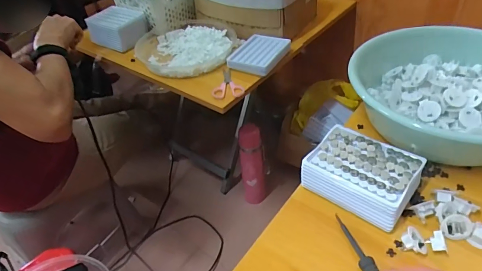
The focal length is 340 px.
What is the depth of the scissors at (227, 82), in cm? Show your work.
Edges: (212, 92), (244, 92)
Real span across the line of sight ≈ 6.9 cm
Span in pixels = 244 - 212 = 32 px
Depth = focal length · real span / span in pixels = 340 · 6.9 / 32 = 73.3 cm
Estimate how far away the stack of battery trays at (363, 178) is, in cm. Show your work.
Edges: (305, 155), (404, 209)
Real span across the line of sight ≈ 15.4 cm
Span in pixels = √((404 - 305)² + (209 - 155)²) = 113 px
Depth = focal length · real span / span in pixels = 340 · 15.4 / 113 = 46.3 cm
